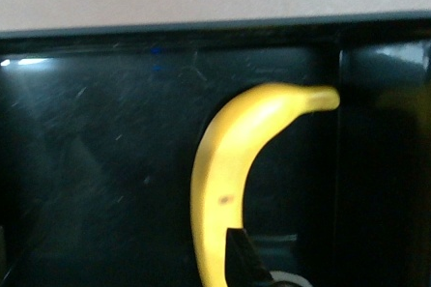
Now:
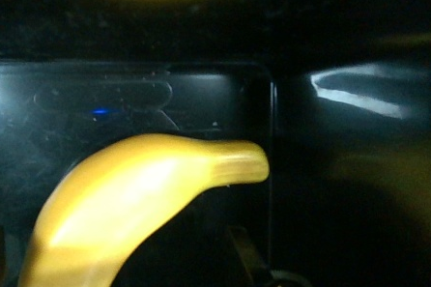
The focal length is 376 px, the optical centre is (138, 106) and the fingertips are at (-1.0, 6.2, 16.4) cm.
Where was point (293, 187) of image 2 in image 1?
[353, 112]
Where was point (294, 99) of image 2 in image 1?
[357, 60]
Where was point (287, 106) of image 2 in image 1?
[352, 65]
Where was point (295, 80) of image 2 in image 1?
[358, 49]
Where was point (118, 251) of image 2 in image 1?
[255, 146]
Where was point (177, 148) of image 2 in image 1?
[286, 90]
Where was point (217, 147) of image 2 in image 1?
[309, 89]
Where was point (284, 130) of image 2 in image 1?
[349, 79]
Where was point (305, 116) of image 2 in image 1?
[364, 70]
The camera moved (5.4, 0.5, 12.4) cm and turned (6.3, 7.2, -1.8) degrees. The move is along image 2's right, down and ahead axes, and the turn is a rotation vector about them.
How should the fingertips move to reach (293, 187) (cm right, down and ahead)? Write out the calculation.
Same point in image 1: (353, 112)
Lens distortion: small
With the camera's turn undone = (353, 112) rotated by (-6.3, -7.2, 1.8) degrees = (295, 158)
Disparity in y = 158 - 187 = -29 px
Pixels from centre = 158 - 106 = 52 px
Depth = (focal length · move down - pixels from centre · move ahead) / disparity = (376 · 0.5 - 52 · 12.4) / (-29) = (188 - 644.8) / (-29) = -456.8 / (-29) = 15.8 cm
Right of the camera = (x - centre x) · depth / focal length = (293 - 138) · 15.8 / 376 = 6.5 cm
Down from the camera = (y - centre y) · depth / focal length = (187 - 106) · 15.8 / 376 = 3.4 cm
Offset = (right, down, depth) - fingertips = (6.5, 3.4, 15.8) - (-1.0, 6.2, 16.4) = (7.5, -2.8, -0.6) cm
Between the fingers? no
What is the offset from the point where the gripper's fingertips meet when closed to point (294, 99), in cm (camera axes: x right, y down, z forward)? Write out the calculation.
Same point in image 1: (357, 60)
Lens distortion: small
With the camera's turn undone = (357, 60) rotated by (-6.3, -7.2, 1.8) degrees = (297, 109)
Disparity in y = 109 - 99 = 10 px
Pixels from centre = 109 - 106 = 3 px
Depth = (focal length · move down - pixels from centre · move ahead) / disparity = (376 · 0.5 - 3 · 12.4) / 10 = (188 - 37.2) / 10 = 150.8 / 10 = 15.1 cm
Right of the camera = (x - centre x) · depth / focal length = (294 - 138) · 15.1 / 376 = 6.3 cm
Down from the camera = (y - centre y) · depth / focal length = (99 - 106) · 15.1 / 376 = -0.3 cm
Offset = (right, down, depth) - fingertips = (6.3, -0.3, 15.1) - (-1.0, 6.2, 16.4) = (7.3, -6.5, -1.3) cm
Between the fingers? no
